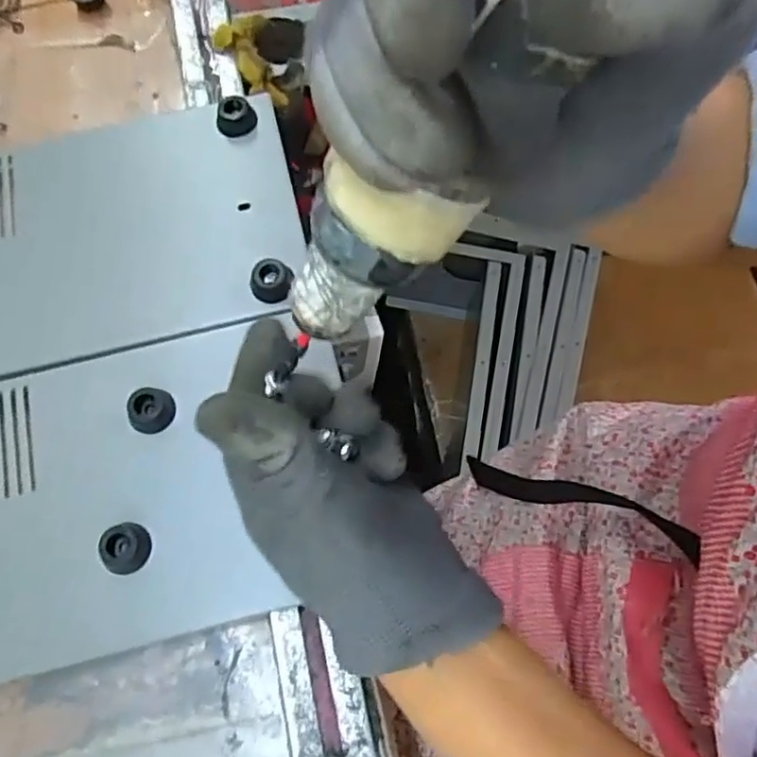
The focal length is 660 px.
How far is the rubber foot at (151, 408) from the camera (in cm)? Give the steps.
Edge pixels: (126, 411), (176, 411)
True size ≈ 2.6 cm
Size in pixels = 176 - 126 = 50 px
Depth = focal length * true size / size in pixels = 660 * 2.6 / 50 = 34.3 cm
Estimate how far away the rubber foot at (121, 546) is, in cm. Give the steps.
Edge pixels: (98, 550), (151, 550)
True size ≈ 2.6 cm
Size in pixels = 151 - 98 = 53 px
Depth = focal length * true size / size in pixels = 660 * 2.6 / 53 = 32.4 cm
